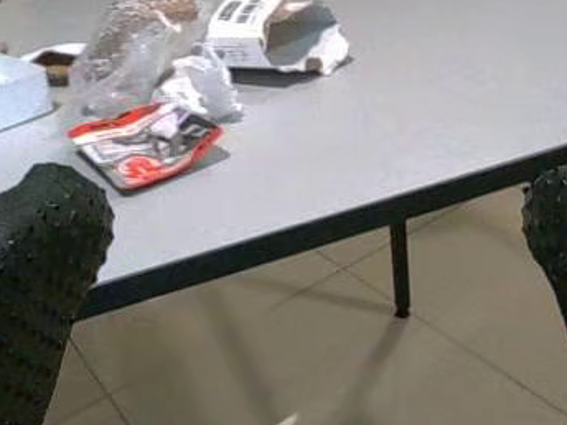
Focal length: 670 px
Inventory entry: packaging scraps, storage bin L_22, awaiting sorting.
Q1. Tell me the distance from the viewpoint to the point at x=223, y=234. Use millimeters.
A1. 304 mm

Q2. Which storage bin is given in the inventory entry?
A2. The storage bin is L_22.

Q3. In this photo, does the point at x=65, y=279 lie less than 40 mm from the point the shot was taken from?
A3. no

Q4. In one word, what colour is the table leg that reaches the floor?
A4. Black

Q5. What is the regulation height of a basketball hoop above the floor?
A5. 10 feet (about 3.05 m)

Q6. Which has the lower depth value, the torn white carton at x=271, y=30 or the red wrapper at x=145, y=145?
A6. the red wrapper

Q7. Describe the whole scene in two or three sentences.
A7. A grey table with a dark edge stands on a tiled floor. On it are a torn white carton, crumpled clear plastic, a red and white packet and part of a pale blue box. Dark, bumpy gripper fingers show at the left and right edges of the photo.

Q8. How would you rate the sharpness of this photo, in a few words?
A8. Slightly soft and grainy

